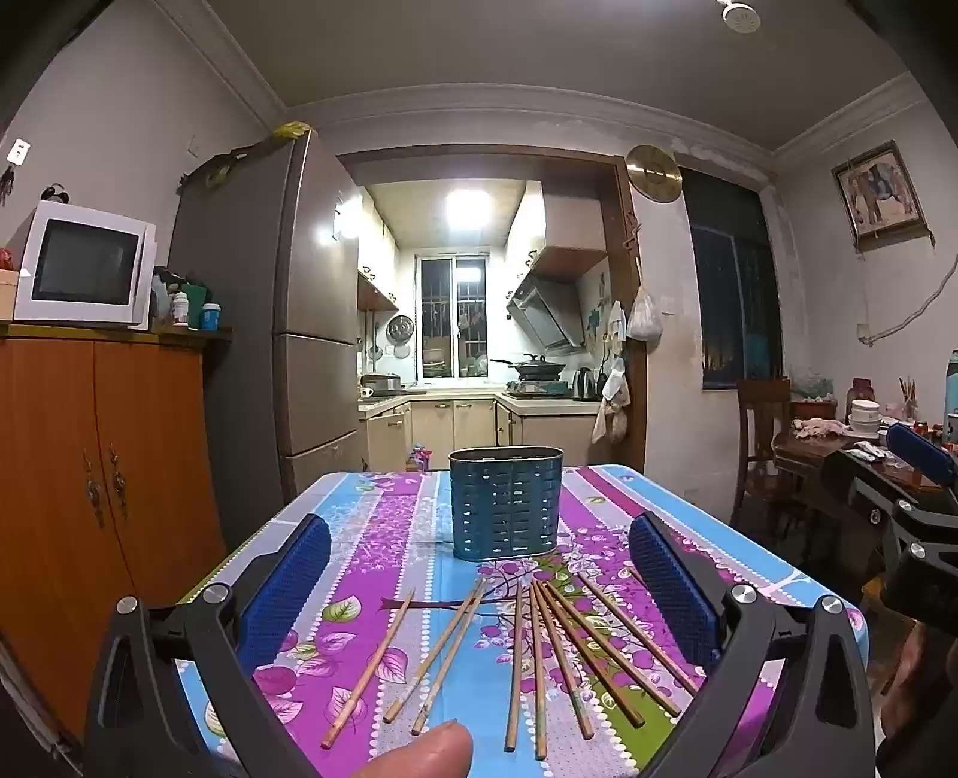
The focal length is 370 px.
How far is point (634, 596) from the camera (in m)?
0.35
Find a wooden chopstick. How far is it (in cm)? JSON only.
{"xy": [400, 614], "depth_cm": 33.8}
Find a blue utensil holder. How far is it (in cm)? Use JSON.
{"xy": [507, 490], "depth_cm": 45.6}
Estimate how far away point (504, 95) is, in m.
1.44
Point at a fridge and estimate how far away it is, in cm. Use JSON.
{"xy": [254, 233], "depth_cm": 89.9}
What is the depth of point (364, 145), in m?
1.49
